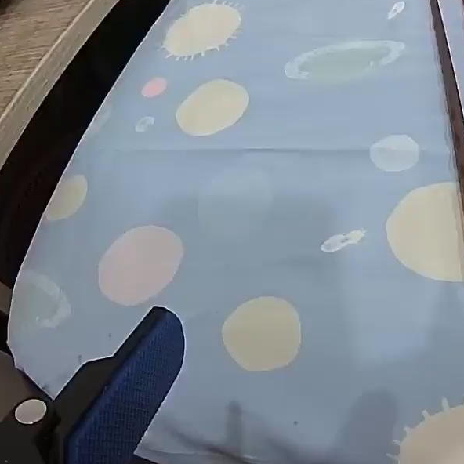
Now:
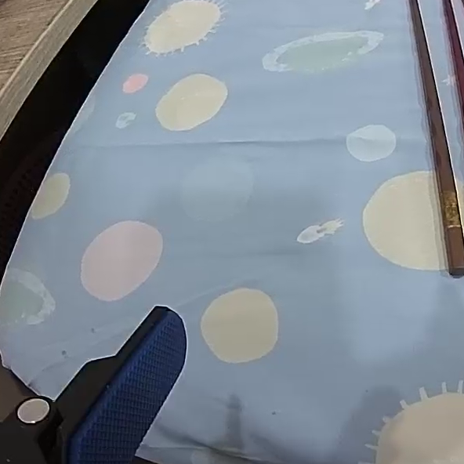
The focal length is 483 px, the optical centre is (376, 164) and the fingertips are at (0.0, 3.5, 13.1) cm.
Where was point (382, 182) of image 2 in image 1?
[406, 192]
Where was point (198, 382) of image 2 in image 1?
[200, 385]
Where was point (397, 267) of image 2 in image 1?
[421, 278]
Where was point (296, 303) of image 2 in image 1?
[317, 312]
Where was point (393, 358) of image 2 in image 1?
[413, 368]
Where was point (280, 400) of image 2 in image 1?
[296, 408]
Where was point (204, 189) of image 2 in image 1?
[224, 196]
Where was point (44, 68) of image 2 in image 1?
[62, 69]
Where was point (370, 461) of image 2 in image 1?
out of view
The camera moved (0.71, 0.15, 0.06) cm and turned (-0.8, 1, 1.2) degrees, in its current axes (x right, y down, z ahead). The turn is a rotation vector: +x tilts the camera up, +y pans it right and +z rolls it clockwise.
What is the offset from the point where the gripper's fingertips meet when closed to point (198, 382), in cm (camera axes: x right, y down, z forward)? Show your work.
In image 1: (200, 385)
Lens distortion: too large to triangulate
Depth ≈ 17.6 cm
Right of the camera ≈ -7.4 cm
Down from the camera ≈ 9.1 cm
Offset = (right, down, depth) − fingertips = (-7.4, 9.1, 17.6) − (0.0, 3.5, 13.1) = (-7.4, 5.6, 4.5) cm
Would closing now pinch that exact spot? no
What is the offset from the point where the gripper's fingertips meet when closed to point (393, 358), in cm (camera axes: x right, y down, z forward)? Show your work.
In image 1: (413, 368)
Lens distortion: too large to triangulate
Depth ≈ 17.6 cm
Right of the camera ≈ 0.6 cm
Down from the camera ≈ 7.5 cm
Offset = (right, down, depth) − fingertips = (0.6, 7.5, 17.6) − (0.0, 3.5, 13.1) = (0.6, 4.0, 4.5) cm
Would closing now pinch that exact spot? no
